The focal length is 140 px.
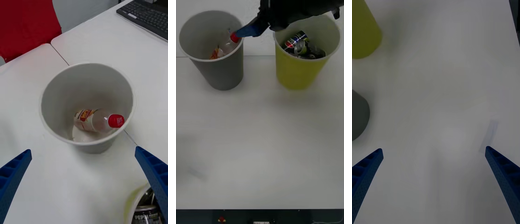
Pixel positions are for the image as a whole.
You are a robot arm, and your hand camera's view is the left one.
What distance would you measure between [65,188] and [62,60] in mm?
555

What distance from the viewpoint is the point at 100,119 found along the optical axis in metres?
0.336

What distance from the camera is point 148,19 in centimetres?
70.4

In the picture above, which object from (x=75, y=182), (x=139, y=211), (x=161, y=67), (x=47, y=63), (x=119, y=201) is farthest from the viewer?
(x=47, y=63)

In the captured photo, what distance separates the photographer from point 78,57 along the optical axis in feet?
2.203

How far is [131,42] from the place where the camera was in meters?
0.669

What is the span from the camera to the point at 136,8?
77.3 cm

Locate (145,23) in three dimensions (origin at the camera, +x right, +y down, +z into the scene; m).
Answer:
(0.322, -0.458, 0.694)

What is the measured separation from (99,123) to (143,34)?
0.603 meters

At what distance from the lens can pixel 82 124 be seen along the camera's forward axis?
412 mm

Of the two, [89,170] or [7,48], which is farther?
[7,48]

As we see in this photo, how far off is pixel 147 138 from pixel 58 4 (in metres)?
1.581

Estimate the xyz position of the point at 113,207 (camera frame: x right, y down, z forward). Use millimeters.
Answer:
(87, 269, 385)

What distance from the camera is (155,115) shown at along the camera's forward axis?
0.487 metres

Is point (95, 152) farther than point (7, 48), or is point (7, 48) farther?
point (7, 48)

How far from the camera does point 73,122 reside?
1.600 ft

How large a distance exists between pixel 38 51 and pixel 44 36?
3.70 inches

